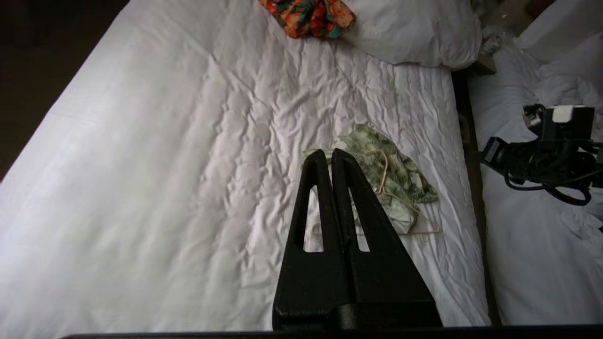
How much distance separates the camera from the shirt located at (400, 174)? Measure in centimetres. 83.4 centimetres
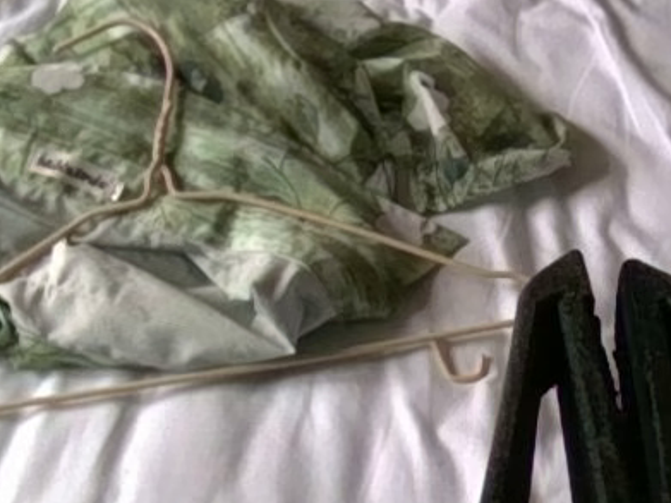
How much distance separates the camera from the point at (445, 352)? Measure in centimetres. 59.0 centimetres
